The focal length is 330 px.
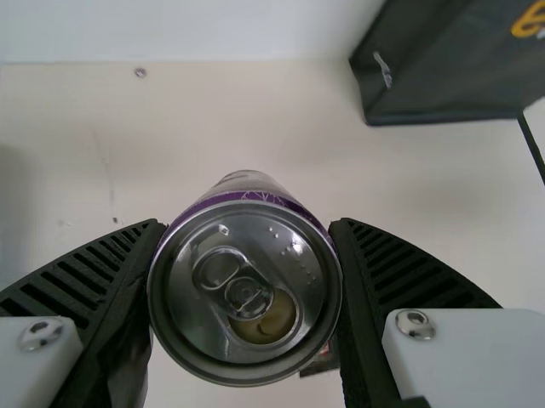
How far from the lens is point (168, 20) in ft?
1.31

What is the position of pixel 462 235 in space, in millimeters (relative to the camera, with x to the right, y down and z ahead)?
(271, 53, 469)

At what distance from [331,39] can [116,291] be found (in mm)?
488

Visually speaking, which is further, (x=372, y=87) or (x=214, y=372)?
(x=372, y=87)

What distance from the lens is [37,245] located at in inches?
14.34

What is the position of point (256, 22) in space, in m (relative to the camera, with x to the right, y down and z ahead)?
(-0.021, -0.229, 0.429)

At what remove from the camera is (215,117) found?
0.45 m

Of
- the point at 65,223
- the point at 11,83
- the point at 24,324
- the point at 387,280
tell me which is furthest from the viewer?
the point at 11,83

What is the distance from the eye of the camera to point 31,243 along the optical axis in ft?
1.19

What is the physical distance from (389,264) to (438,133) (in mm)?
488

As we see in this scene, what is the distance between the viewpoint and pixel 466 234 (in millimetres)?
471

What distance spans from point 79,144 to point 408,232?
0.44 metres

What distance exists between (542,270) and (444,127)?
252 millimetres

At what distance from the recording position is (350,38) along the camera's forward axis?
48.6 cm

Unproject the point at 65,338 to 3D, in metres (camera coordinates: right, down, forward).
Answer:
(-0.041, 0.028, 0.064)

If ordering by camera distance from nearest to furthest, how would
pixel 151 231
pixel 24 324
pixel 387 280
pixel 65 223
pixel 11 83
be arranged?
pixel 24 324
pixel 387 280
pixel 151 231
pixel 65 223
pixel 11 83

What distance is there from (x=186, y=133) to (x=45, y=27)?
0.19 metres

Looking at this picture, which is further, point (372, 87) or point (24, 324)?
point (372, 87)

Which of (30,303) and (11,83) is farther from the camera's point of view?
(11,83)

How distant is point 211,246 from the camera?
9.5 centimetres

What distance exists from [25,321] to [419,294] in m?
0.09

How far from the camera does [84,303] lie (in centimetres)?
8.1

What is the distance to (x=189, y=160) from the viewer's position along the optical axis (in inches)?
16.71
